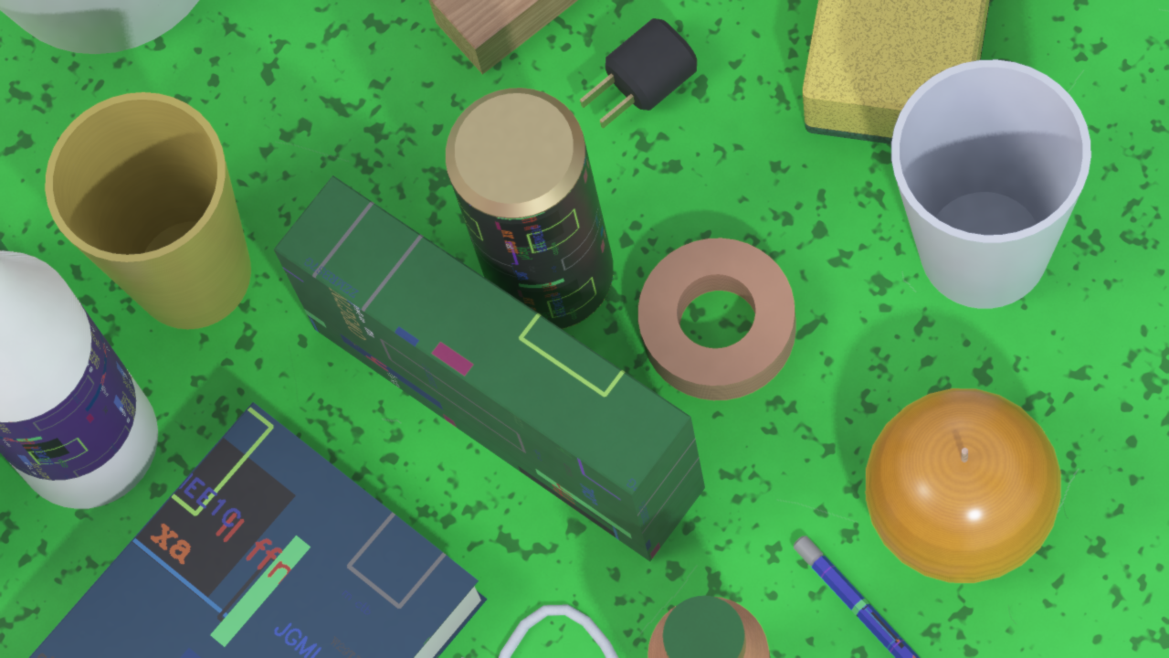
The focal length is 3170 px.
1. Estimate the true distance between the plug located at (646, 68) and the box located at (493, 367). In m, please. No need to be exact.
0.2
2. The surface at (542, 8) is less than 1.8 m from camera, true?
Yes
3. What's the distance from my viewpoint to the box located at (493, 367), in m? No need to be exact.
1.2
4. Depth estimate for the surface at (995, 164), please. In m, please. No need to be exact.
1.3
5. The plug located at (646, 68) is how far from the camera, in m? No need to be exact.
1.3
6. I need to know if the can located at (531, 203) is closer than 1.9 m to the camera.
Yes
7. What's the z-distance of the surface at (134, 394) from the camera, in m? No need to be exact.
1.3
